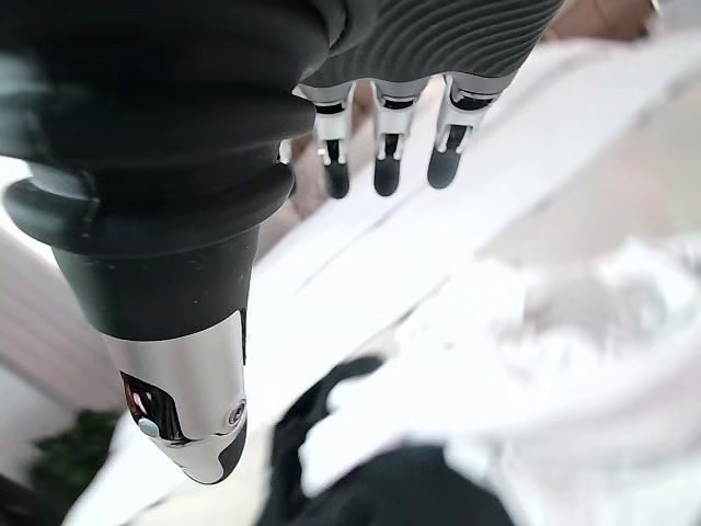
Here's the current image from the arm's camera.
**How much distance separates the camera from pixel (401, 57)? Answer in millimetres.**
86mm.

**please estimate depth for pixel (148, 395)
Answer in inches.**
2.8in.

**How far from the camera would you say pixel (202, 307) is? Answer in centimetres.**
6.3cm.

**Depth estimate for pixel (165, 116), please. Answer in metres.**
0.045m.

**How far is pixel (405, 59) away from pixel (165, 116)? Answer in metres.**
0.067m.

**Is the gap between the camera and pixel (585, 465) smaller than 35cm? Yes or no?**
Yes.

